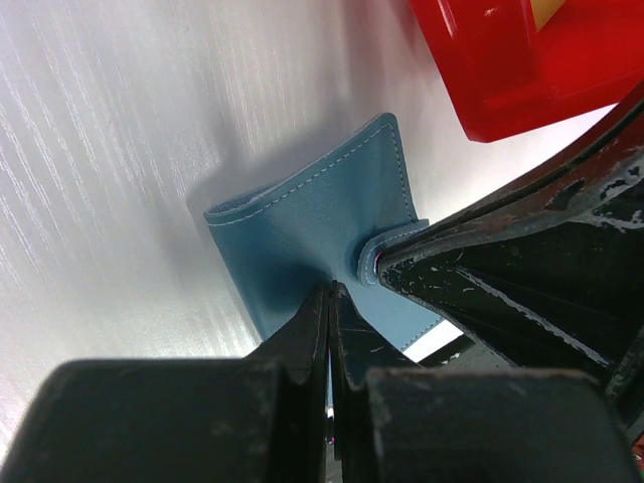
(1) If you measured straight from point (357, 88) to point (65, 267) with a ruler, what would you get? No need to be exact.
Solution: about 11 cm
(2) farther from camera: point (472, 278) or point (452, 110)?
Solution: point (452, 110)
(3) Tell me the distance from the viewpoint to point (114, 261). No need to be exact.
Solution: about 12 cm
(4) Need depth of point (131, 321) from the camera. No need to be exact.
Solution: about 13 cm
